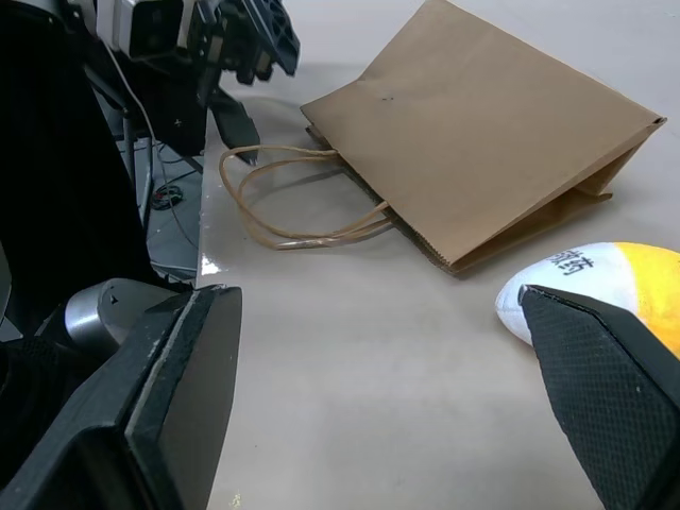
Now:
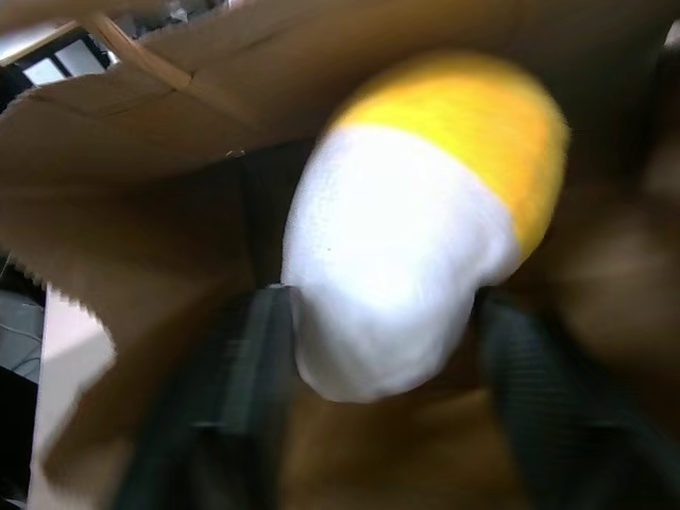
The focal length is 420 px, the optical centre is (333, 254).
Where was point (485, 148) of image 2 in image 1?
out of view
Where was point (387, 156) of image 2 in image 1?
out of view
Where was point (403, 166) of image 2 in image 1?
out of view
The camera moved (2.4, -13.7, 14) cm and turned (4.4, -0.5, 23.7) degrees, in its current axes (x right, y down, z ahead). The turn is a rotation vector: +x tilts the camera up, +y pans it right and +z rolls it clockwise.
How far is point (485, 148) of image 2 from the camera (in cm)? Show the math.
Same point in image 1: out of view, so can't triangulate
Depth by eye ≈ 8.4 cm
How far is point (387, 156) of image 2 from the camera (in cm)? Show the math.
Same point in image 1: out of view, so can't triangulate
Depth by eye ≈ 8.4 cm
